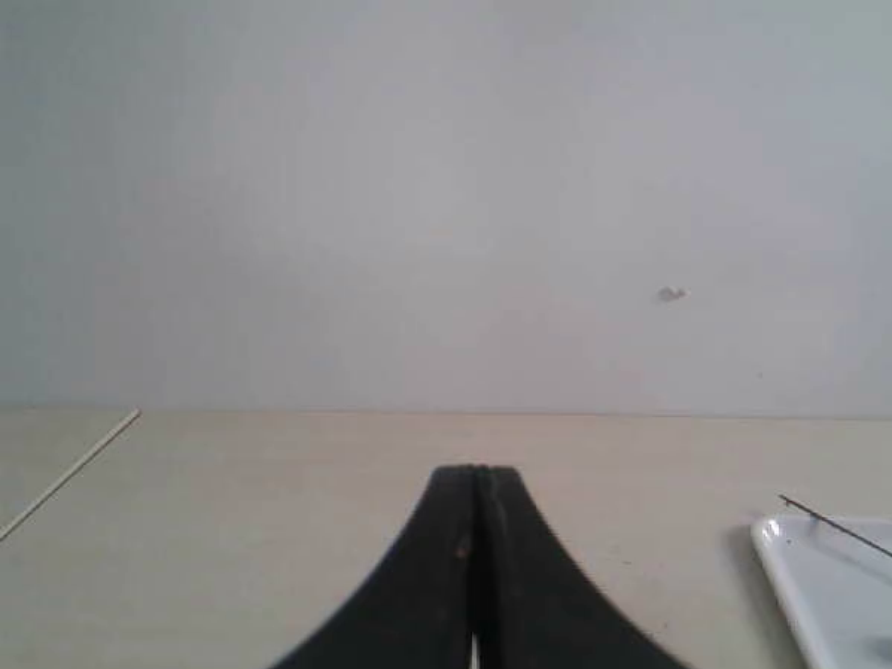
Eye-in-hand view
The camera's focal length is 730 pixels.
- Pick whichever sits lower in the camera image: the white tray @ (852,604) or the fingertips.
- The white tray @ (852,604)
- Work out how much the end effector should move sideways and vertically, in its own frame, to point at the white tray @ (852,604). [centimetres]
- 23.0 cm right / 24.8 cm down
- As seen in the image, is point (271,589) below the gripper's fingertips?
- Yes
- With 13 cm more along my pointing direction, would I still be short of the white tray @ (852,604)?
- Yes
